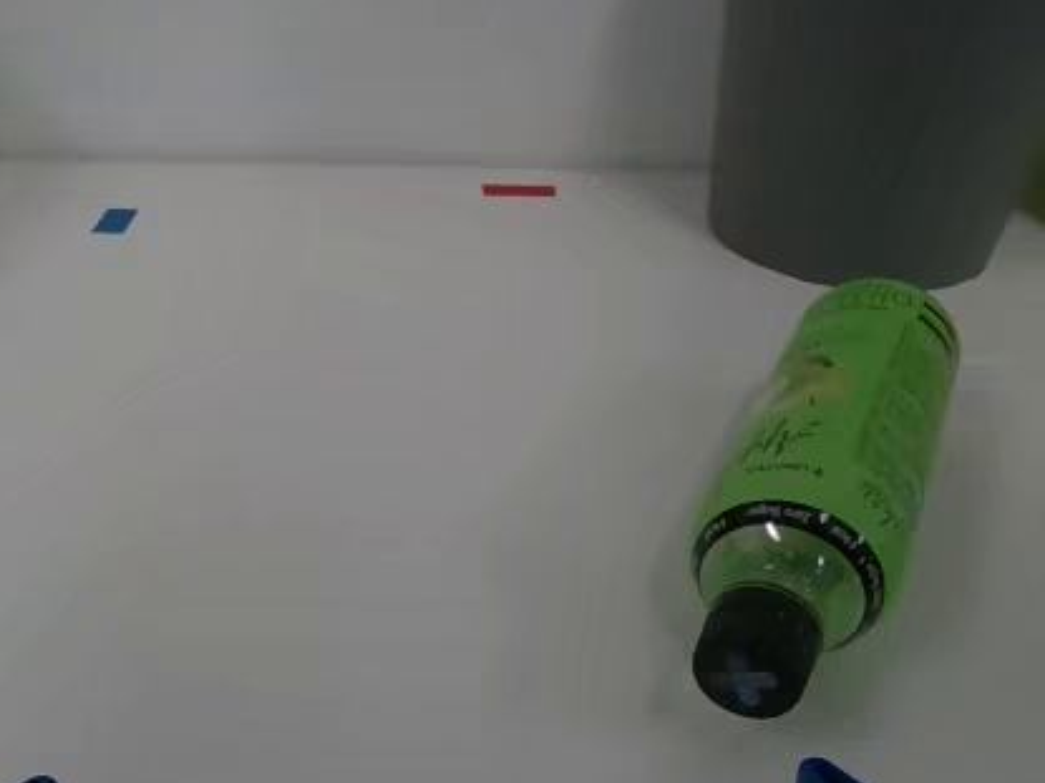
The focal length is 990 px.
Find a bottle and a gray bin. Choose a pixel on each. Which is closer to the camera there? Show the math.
Bottle: pixel (834, 449), depth ≈ 29.2 cm
Gray bin: pixel (880, 11), depth ≈ 43.4 cm
Comparison: 29.2 < 43.4
Answer: bottle
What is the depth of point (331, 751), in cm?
28.0
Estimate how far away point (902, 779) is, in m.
0.271
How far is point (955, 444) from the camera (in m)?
0.400
